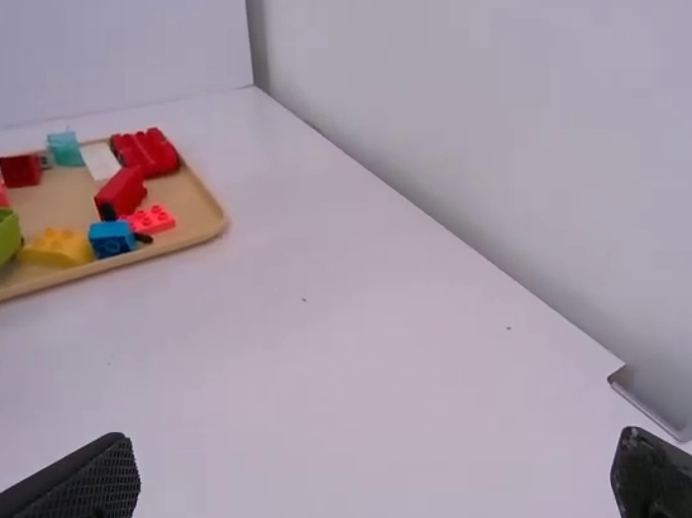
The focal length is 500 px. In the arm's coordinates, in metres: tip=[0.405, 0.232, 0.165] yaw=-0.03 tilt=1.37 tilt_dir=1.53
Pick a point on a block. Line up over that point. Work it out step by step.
Block: at (62, 248)
Where the gripper would land: below the picture
Error right in the picture ≈ -0.265 m
Error up in the picture ≈ 0.305 m
Picture right, in the arm's axes = (cos(yaw), sin(yaw)) = (cos(-0.03), sin(-0.03)) = (1.000, -0.030)
Picture up, in the arm's axes = (-sin(yaw), cos(yaw)) = (0.030, 1.000)
Move = error right × picture right + error up × picture up = -0.265 × (1.000, -0.030) + 0.305 × (0.030, 1.000) = (-0.256, 0.313) m
Target = tip + move = (0.405, 0.232) + (-0.256, 0.313) = (0.149, 0.545) m
Distance to move = √((-0.256)² + 0.313²) = 0.404 m
Already lined up (within 0.02 m)? 0.404 ≥ 0.02, so no
